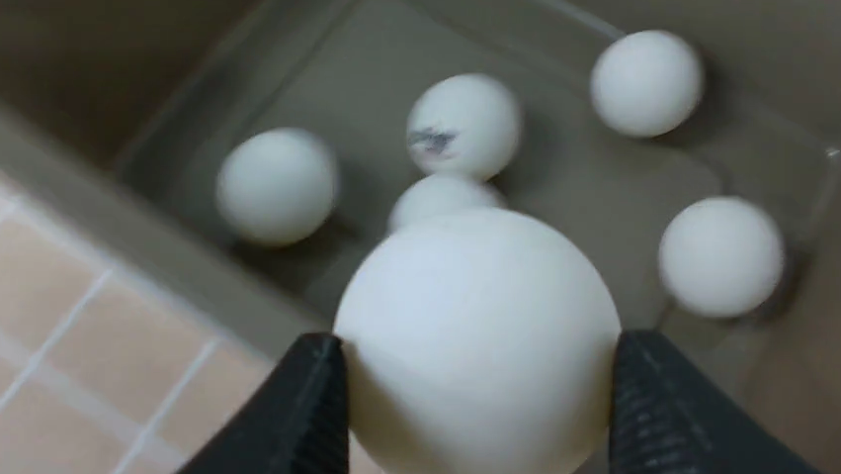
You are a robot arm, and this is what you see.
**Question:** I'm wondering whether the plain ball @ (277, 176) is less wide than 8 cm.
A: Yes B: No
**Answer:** A

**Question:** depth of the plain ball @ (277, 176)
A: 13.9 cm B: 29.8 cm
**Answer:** B

